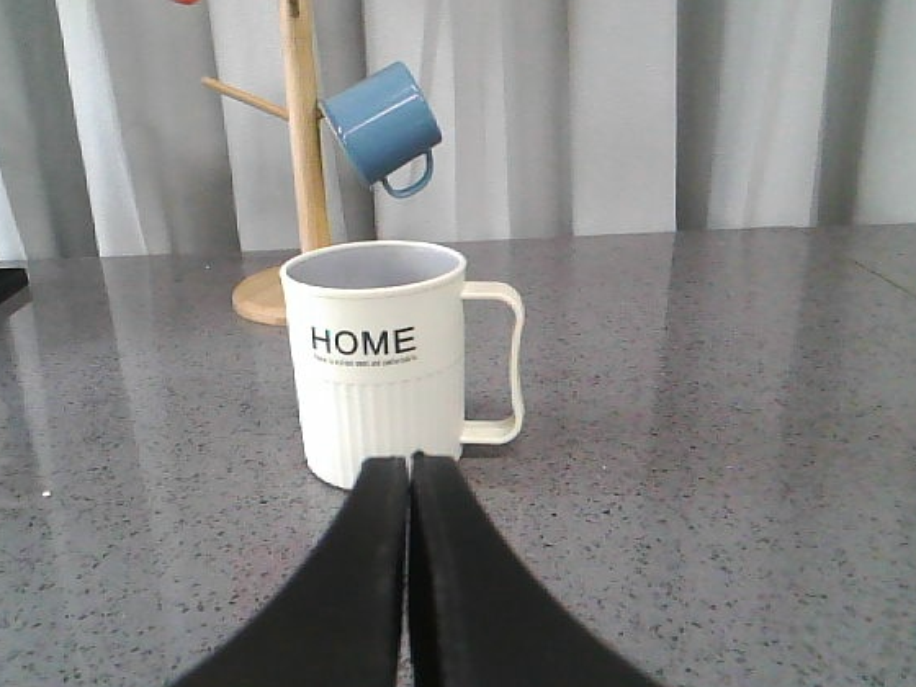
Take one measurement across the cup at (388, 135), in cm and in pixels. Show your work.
True span ≈ 6.8 cm
Edge pixels: (348, 157), (433, 113)
Span in pixels = √((433 - 348)² + (157 - 113)²) = 96 px
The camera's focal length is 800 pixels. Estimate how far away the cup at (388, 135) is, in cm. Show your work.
Depth = focal length × true span / span in pixels = 800 × 6.8 / 96 = 56.7 cm
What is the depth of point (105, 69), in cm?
71.7
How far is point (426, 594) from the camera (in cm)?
8.5
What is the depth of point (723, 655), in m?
0.262
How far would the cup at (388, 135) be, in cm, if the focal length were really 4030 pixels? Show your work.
Depth = focal length × true span / span in pixels = 4030 × 6.8 / 96 = 285.5 cm
